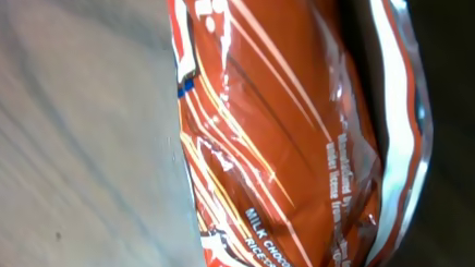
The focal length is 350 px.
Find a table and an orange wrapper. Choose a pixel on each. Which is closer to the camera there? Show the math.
Table: at (44, 144), depth ≈ 13.0 cm
Orange wrapper: at (284, 167), depth ≈ 6.3 cm
Depths: 6.3 < 13.0
Closer: orange wrapper
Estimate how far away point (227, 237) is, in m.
0.069
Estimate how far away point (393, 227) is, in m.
0.072
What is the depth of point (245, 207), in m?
0.066
